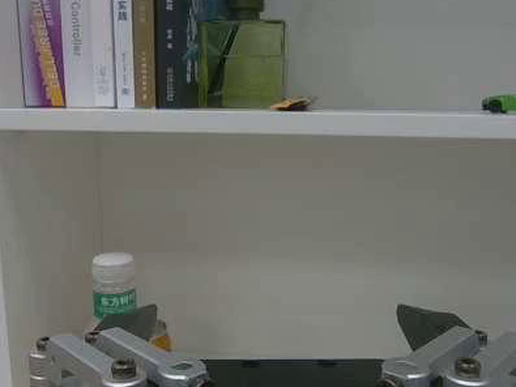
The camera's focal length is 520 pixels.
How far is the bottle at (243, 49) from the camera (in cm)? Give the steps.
Physical size ≈ 8.6 cm
Edge pixels: (201, 49), (285, 49)
Apparent size = 285 - 201 = 84 px
Depth = focal length * physical size / apparent size = 520 * 8.6 / 84 = 53.2 cm
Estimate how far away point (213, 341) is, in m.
0.72
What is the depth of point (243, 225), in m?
0.69
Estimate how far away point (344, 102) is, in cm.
64.5
